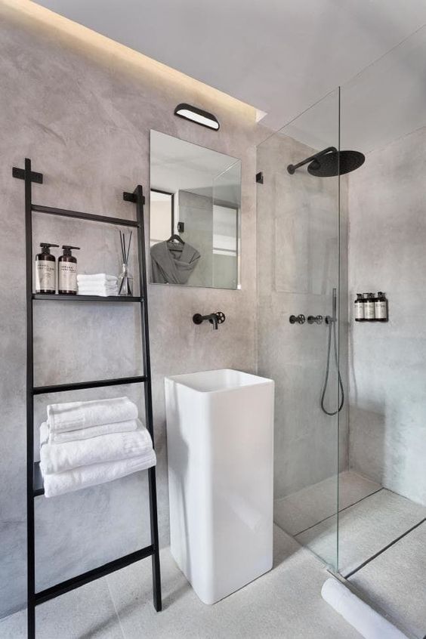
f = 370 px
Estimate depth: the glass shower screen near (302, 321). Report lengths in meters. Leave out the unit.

1.93

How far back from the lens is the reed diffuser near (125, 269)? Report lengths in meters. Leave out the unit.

1.57

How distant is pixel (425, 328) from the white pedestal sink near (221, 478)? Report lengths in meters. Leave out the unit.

1.36

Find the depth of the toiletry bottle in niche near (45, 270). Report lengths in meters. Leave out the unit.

1.35

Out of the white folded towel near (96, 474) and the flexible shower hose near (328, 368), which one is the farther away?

flexible shower hose

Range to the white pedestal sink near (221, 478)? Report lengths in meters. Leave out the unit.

1.48

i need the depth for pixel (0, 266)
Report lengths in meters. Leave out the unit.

1.39

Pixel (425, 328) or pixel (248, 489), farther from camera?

pixel (425, 328)

